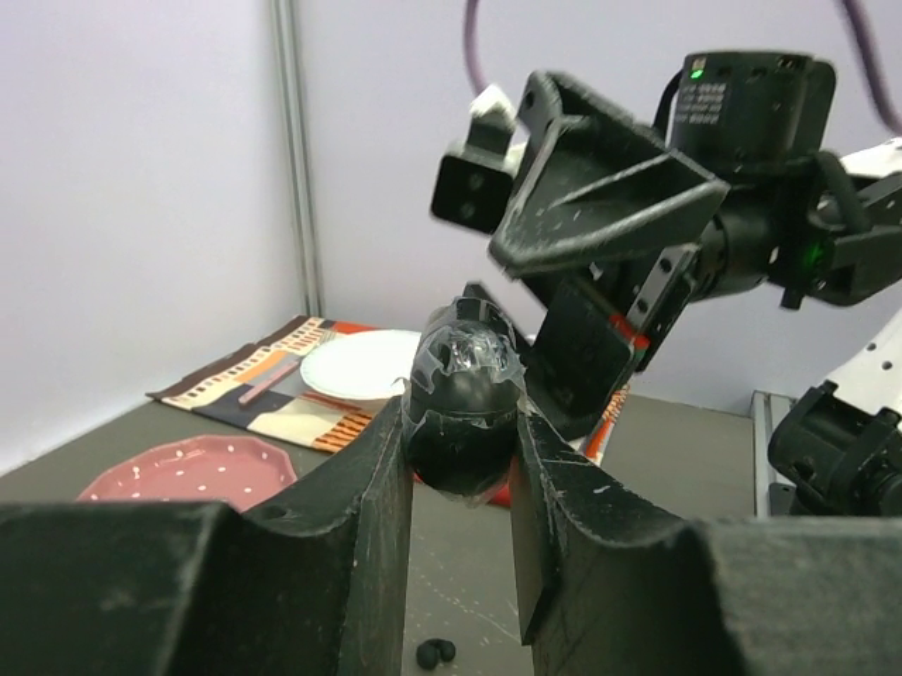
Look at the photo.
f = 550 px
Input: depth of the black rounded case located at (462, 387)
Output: From the lens, the black rounded case located at (462, 387) is about 11.2 cm away.
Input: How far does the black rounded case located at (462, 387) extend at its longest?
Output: In the real world, the longest dimension of the black rounded case located at (462, 387) is about 4.6 cm.
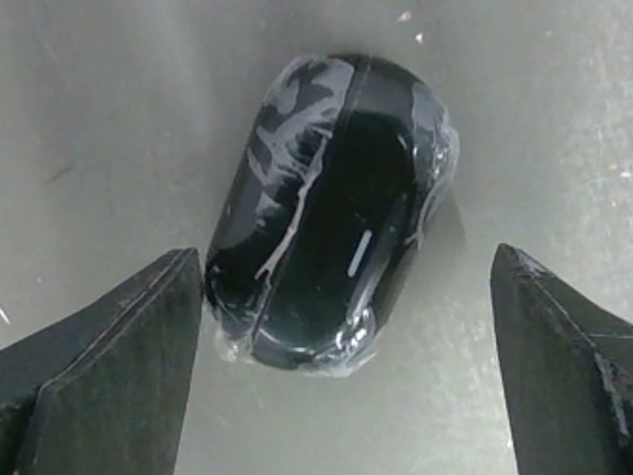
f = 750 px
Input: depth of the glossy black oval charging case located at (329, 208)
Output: From the lens, the glossy black oval charging case located at (329, 208) is about 14.4 cm away.
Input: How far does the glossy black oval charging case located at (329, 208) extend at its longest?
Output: In the real world, the longest dimension of the glossy black oval charging case located at (329, 208) is about 6.7 cm.
